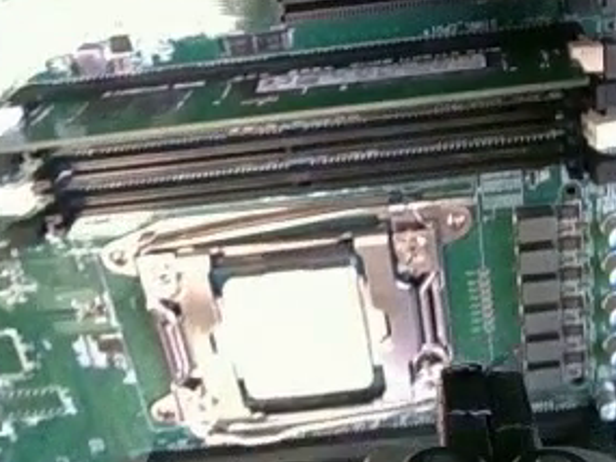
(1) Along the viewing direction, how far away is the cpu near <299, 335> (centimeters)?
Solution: It's about 24.9 centimeters away.
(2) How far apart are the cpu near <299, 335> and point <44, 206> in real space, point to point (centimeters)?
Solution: I get 7.7 centimeters.
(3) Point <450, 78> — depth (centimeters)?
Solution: It's about 18.9 centimeters away.
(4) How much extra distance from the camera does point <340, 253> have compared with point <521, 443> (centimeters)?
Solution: The gap is 11.5 centimeters.
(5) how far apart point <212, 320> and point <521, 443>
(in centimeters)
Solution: About 13.9 centimeters apart.
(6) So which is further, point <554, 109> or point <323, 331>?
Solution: The farther one is point <323, 331>.
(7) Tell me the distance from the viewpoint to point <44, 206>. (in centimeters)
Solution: 23.0 centimeters from the camera.
